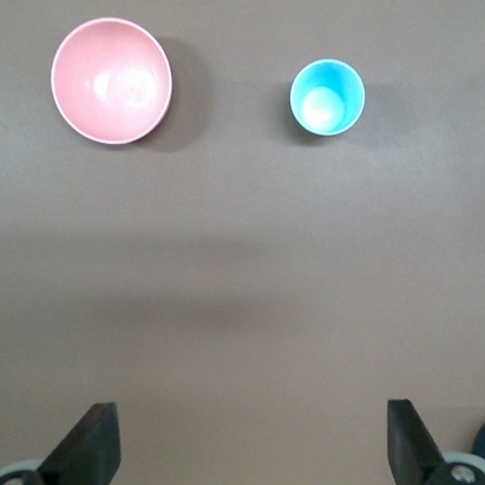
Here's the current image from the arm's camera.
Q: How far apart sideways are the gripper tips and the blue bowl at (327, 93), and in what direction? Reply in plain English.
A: About 2.6 in right, I think.
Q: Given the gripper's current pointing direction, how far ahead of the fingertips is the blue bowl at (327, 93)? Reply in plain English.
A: The blue bowl at (327, 93) is 15.8 in ahead.
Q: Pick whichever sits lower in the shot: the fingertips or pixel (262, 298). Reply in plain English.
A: In the shot, the fingertips appear lower than pixel (262, 298).
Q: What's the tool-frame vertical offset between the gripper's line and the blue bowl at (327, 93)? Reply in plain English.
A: Around 7.4 in up, I think.
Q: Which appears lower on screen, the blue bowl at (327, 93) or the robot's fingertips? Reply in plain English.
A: In the picture, the robot's fingertips appear lower than the blue bowl at (327, 93).
